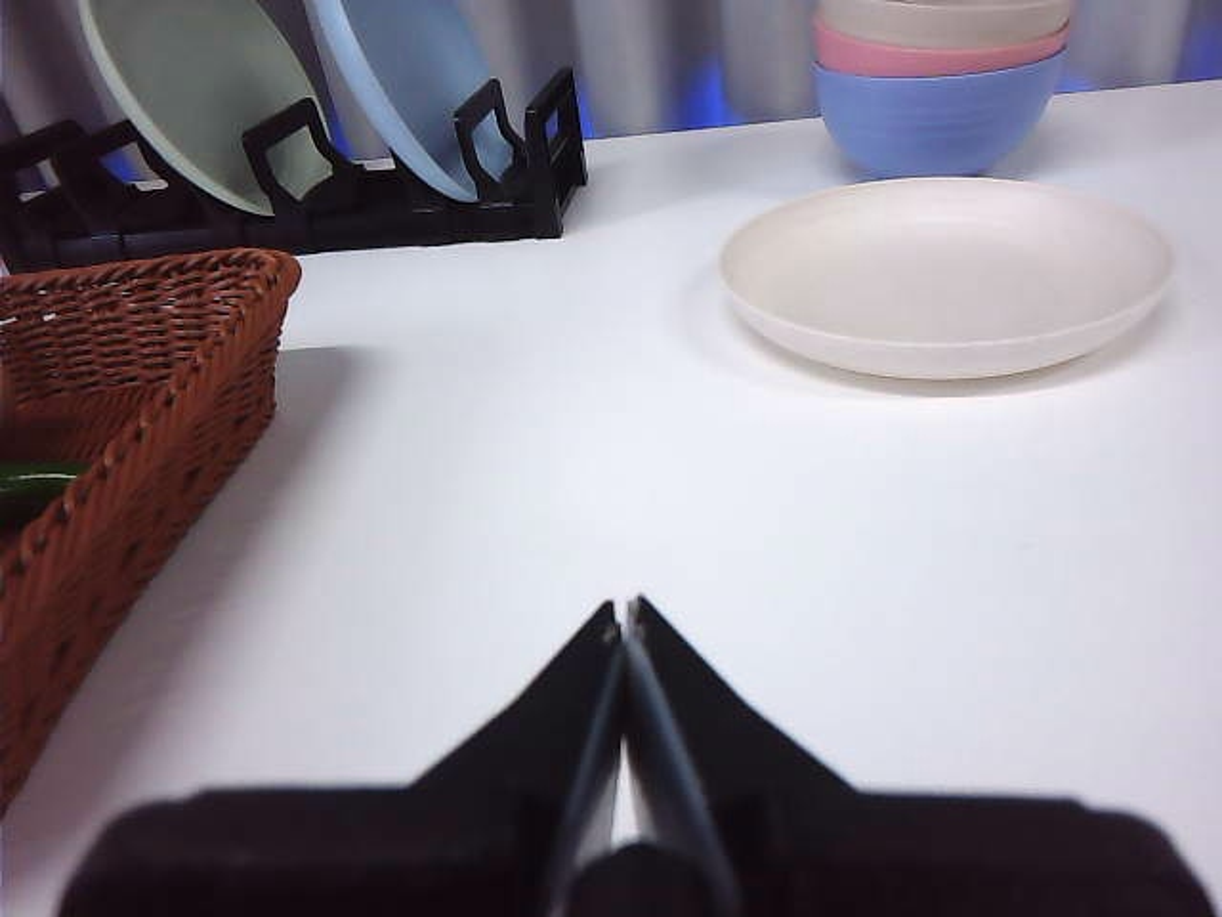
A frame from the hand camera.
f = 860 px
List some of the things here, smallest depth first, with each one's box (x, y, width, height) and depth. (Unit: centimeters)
1. green vegetable: [0, 462, 86, 65], 31.4 cm
2. brown wicker basket: [0, 248, 300, 564], 41.4 cm
3. white plate: [722, 178, 452, 202], 43.3 cm
4. blue bowl: [815, 52, 250, 126], 49.8 cm
5. pink bowl: [813, 15, 256, 61], 50.8 cm
6. light blue plate: [311, 0, 201, 201], 57.9 cm
7. white plate: [78, 0, 252, 216], 58.0 cm
8. black dish rack: [0, 69, 586, 204], 63.8 cm
9. gray curtain: [0, 0, 1222, 159], 74.5 cm

